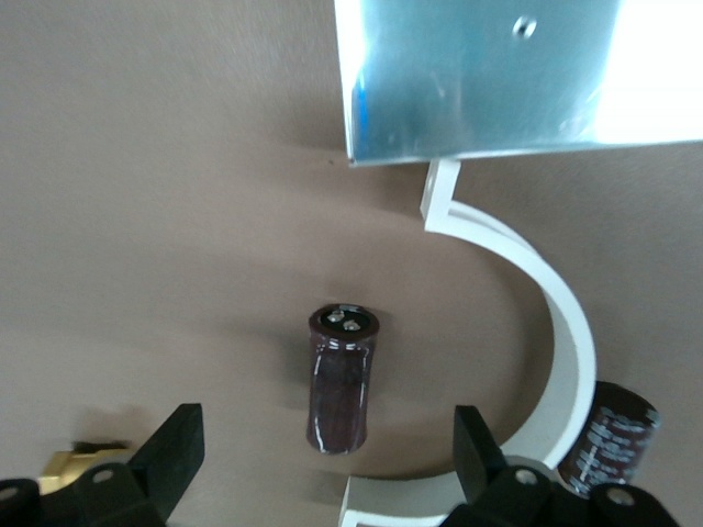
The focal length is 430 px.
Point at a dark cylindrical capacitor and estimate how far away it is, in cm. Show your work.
Pixel: (341, 379)
Opposite edges: (341, 454), (344, 304)
Apparent span = √((344 - 341)² + (454 - 304)²) = 150 px
Actual span ≈ 6.6 cm
Depth = focal length × actual span / apparent span = 430 × 6.6 / 150 = 18.9 cm
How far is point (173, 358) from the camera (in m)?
0.21
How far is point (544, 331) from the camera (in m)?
0.19
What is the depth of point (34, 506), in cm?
9.9
